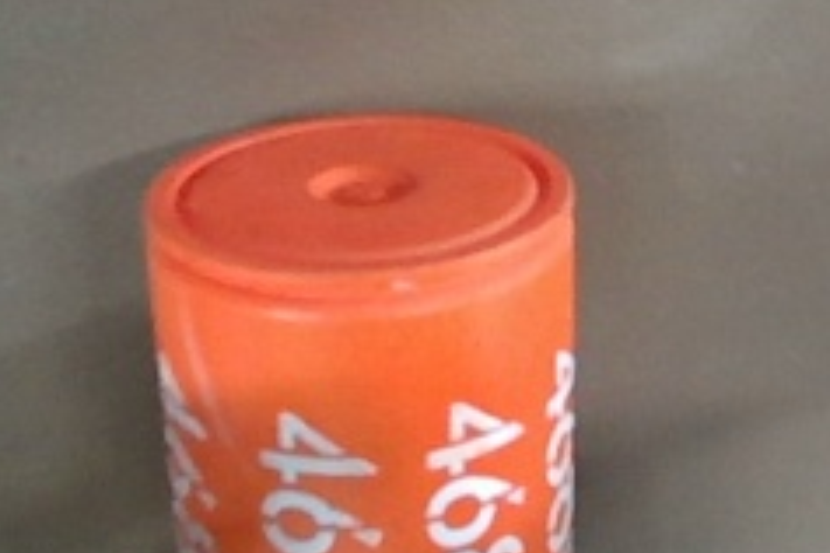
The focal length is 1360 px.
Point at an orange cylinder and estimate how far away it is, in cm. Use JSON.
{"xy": [358, 271], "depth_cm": 12.9}
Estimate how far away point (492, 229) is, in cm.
13.8
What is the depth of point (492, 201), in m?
0.144
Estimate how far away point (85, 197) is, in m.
0.166
